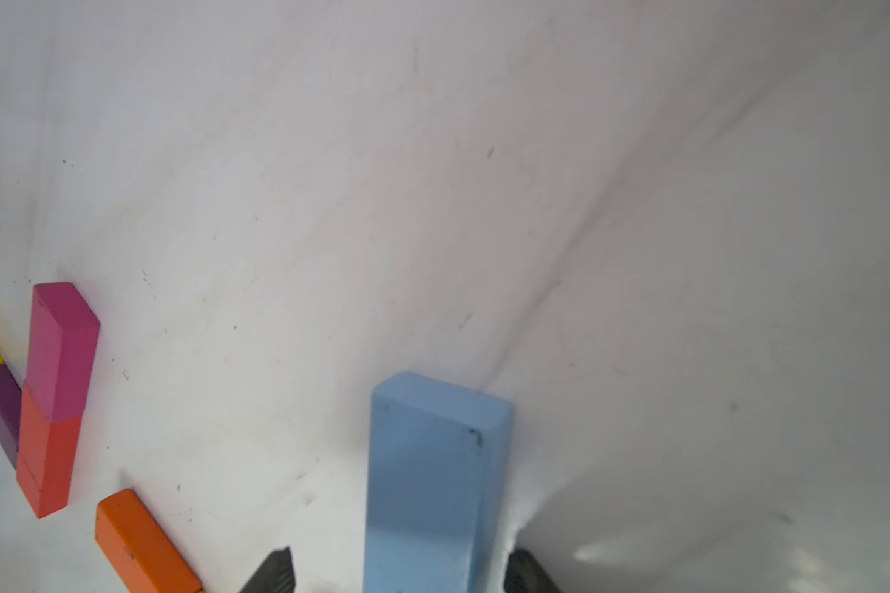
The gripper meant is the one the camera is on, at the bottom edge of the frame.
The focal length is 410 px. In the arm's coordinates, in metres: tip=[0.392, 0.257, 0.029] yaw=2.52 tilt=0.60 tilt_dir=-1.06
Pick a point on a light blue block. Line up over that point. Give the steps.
Light blue block: at (431, 515)
Spot straight below the gripper: (398, 578)
Gap right in the picture ≈ 0.009 m
Gap up in the picture ≈ 0.019 m
Picture right, in the arm's axes = (cos(yaw), sin(yaw)) = (cos(2.52), sin(2.52)) = (-0.813, 0.582)
Picture up, in the arm's axes = (-sin(yaw), cos(yaw)) = (-0.582, -0.813)
Move = gap right × picture right + gap up × picture up = 0.009 × (-0.813, 0.582) + 0.019 × (-0.582, -0.813) = (-0.018, -0.010) m
Target = tip + move = (0.392, 0.257) + (-0.018, -0.010) = (0.374, 0.247) m
Length of the move = √((-0.018)² + (-0.010)²) = 0.021 m
Lined up before the move (within 0.02 m)? 0.021 ≥ 0.02, so no
